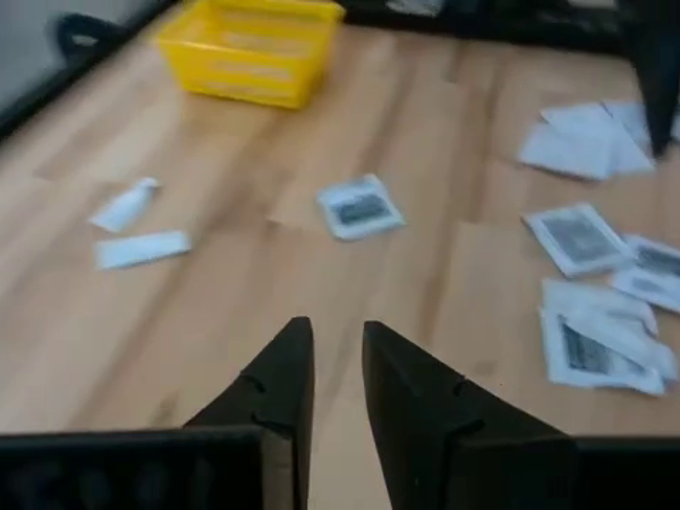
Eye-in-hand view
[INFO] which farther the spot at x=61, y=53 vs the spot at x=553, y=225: the spot at x=61, y=53
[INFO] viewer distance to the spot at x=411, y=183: 363 mm
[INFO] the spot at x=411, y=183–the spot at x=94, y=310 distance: 246 mm
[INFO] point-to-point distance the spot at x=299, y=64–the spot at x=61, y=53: 307 mm
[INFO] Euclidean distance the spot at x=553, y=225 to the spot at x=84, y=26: 507 mm
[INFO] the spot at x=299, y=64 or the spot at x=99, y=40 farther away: the spot at x=99, y=40
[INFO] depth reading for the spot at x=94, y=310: 282 mm
